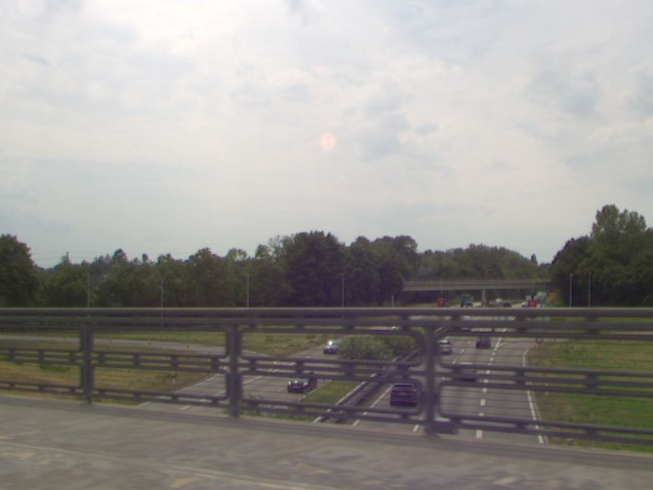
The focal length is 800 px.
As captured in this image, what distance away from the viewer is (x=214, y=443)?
22.7 ft

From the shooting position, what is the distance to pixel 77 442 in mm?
7052

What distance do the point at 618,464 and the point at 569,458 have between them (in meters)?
2.21

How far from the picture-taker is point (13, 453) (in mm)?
6724

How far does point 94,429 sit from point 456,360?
354cm

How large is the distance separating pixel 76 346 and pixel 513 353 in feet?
17.4

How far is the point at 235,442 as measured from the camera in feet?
22.7

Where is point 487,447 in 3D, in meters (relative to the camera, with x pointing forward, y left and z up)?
(40.51, -8.32, -10.03)

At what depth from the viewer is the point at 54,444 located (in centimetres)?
702

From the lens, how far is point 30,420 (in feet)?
27.1

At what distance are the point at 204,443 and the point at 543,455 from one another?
3516 cm

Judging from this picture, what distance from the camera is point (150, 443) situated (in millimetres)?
6872

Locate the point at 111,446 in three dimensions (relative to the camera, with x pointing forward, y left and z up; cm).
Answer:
(684, 181, -165)

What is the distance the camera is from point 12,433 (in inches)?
300

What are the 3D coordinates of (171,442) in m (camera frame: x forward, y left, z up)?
(6.93, 1.32, -1.64)

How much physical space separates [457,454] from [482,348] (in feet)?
112

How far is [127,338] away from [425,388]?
3.71 meters

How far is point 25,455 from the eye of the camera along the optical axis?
667cm
